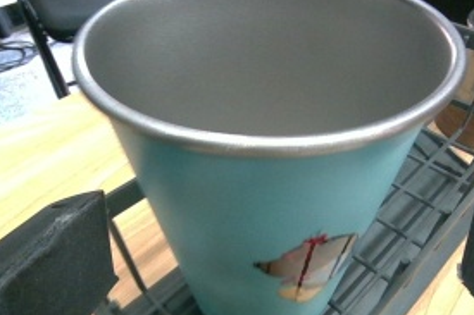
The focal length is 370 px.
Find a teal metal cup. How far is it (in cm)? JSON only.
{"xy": [268, 90], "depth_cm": 13.0}
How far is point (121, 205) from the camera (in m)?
0.134
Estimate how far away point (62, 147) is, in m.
0.305
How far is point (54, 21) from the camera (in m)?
0.877
